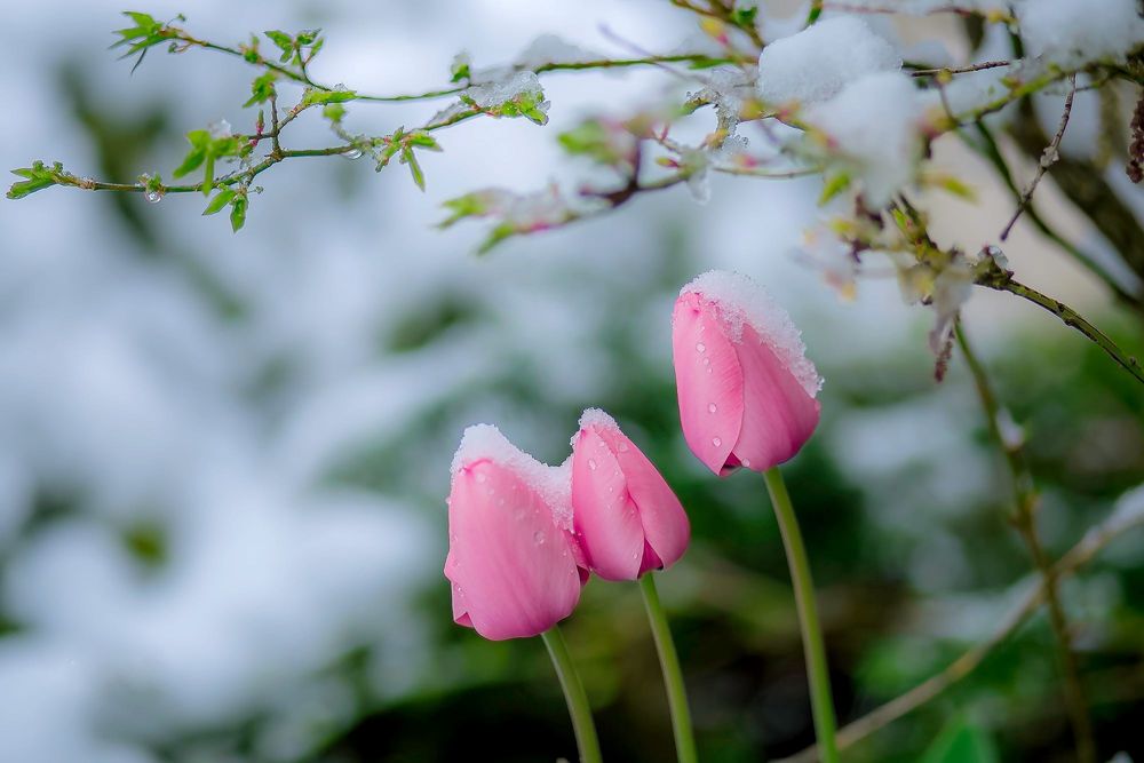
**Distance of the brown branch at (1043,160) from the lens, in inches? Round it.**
Depth: 15 in.

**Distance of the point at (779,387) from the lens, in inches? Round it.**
Depth: 17 in.

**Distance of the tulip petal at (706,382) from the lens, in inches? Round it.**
Depth: 17 in.

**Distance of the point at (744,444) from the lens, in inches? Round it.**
Depth: 17 in.

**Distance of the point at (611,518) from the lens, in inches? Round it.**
Depth: 17 in.

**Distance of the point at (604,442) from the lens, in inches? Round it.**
Depth: 17 in.

